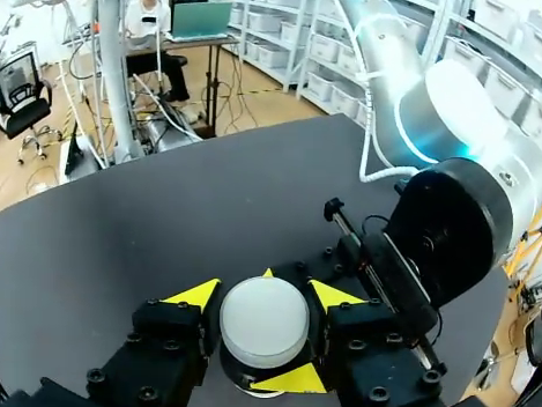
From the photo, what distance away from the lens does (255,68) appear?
9.357ft

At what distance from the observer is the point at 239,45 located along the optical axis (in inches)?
112.85

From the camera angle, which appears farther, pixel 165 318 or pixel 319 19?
pixel 319 19

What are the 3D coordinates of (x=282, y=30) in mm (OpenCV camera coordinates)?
(139, -1923, 2223)

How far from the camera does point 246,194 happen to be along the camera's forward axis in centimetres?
40.9

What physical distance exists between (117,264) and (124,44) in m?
1.05

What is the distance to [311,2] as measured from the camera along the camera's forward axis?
1761 mm

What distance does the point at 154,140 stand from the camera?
3.816 ft

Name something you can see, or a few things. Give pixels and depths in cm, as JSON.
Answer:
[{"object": "round white bottle cap", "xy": [264, 319], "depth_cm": 8.7}]

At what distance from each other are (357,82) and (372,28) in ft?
5.25

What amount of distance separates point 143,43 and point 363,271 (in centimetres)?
161.2

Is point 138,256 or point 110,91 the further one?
point 110,91

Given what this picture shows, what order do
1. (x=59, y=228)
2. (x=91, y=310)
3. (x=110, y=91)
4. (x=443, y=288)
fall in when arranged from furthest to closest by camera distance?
(x=110, y=91) > (x=59, y=228) > (x=91, y=310) > (x=443, y=288)

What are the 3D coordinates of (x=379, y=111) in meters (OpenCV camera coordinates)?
(0.152, -0.126, 0.297)

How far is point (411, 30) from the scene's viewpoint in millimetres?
1151

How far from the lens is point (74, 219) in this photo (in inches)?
12.27

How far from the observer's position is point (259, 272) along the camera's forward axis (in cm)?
32.0

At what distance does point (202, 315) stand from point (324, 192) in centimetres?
38.6
